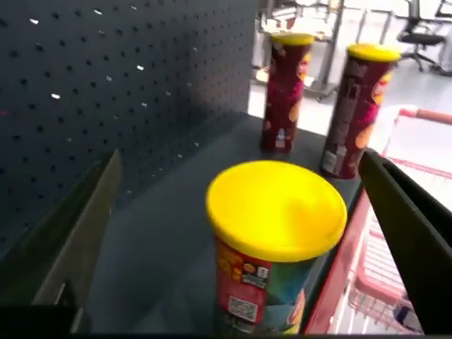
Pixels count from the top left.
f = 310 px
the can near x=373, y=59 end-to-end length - 19.9 centimetres
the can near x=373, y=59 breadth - 5.9 centimetres
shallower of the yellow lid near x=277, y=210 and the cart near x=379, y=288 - the yellow lid
